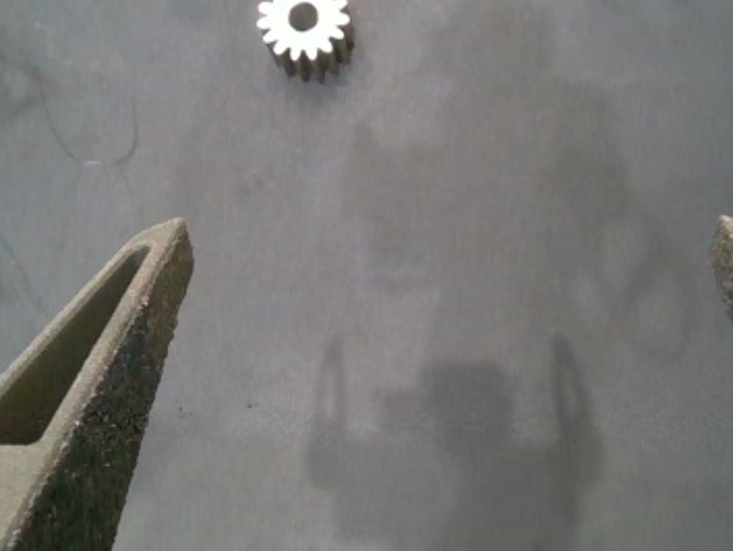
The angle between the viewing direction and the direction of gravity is 8 deg.
